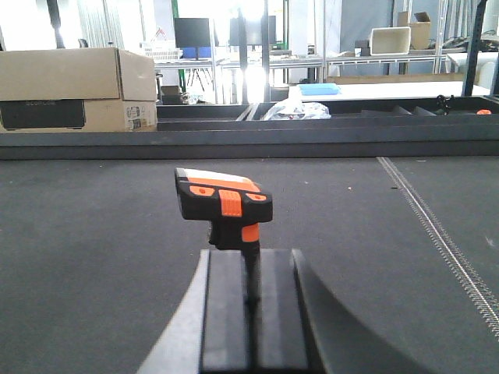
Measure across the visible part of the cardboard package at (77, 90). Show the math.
Real size: about 21.9 cm
Edges: (77, 49), (78, 131)
Size in the image = sqrt((78 - 77)^2 + (131 - 49)^2) = 82 px
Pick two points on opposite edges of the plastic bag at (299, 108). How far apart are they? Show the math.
Real size: about 26.7 cm
Edges: (269, 110), (327, 108)
Size in the image = sqrt((327 - 269)^2 + (110 - 108)^2) = 58 px
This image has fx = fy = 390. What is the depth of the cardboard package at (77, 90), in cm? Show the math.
Depth = focal length * real size / size in the image = 390 * 21.9 / 82 = 104.2 cm
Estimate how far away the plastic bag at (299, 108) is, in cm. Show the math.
Depth = focal length * real size / size in the image = 390 * 26.7 / 58 = 179.5 cm
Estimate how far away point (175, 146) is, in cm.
104.5
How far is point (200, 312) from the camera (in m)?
0.09
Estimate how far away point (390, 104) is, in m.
1.98
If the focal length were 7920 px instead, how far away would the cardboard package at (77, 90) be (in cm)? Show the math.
Depth = focal length * real size / size in the image = 7920 * 21.9 / 82 = 2115.2 cm
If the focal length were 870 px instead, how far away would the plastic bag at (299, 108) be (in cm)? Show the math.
Depth = focal length * real size / size in the image = 870 * 26.7 / 58 = 400.5 cm
